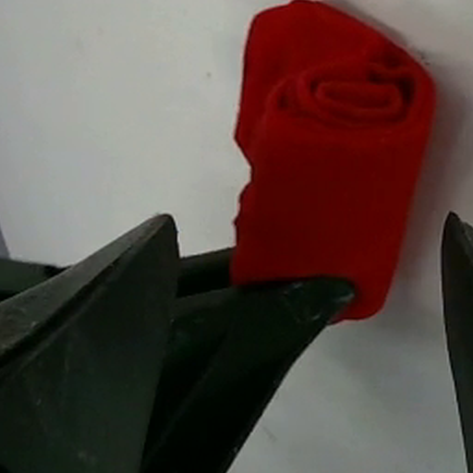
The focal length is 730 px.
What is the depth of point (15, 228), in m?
0.596
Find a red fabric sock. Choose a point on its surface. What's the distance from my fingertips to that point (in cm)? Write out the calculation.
Where the fingertips would meet: at (306, 238), depth ≈ 14.9 cm
Red fabric sock: at (337, 104), depth ≈ 18.2 cm
Ahead = object depth - fingertip depth = 18.2 - 14.9 = 3.3 cm
Right of the fingertips ≈ 0.7 cm
Down from the fingertips ≈ -2.9 cm
Straight-line distance = √(ahead² + right² + down²) = √(3.3² + 0.7² + (-2.9)²) = 4.4 cm
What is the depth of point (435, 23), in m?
0.185
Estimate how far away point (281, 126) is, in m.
0.180
